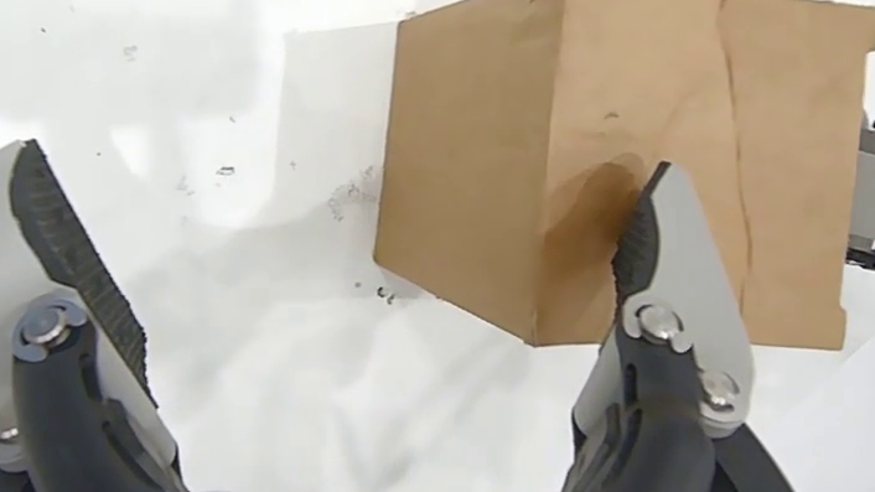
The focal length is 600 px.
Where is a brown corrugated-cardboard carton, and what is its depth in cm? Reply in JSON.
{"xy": [537, 101], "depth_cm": 11.8}
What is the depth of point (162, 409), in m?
0.162
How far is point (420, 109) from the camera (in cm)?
17.0
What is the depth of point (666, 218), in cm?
10.3
